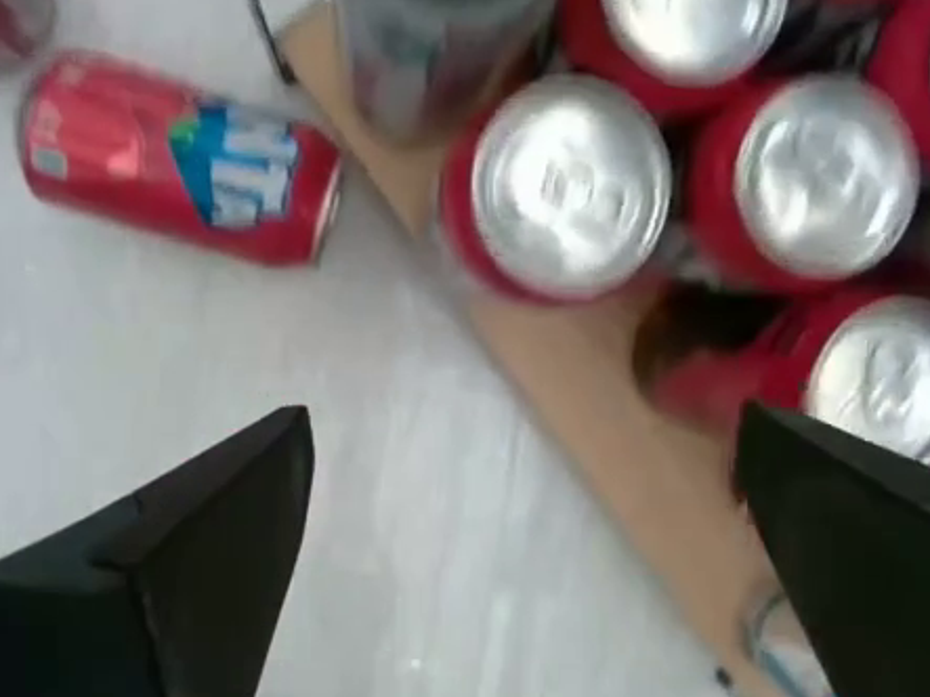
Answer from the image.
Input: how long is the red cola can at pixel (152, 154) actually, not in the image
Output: My estimate is 12.1 centimetres.
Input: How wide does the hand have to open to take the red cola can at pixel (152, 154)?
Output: Just about 5.8 centimetres.
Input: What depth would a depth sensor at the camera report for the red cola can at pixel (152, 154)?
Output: The depth is 26.3 centimetres.
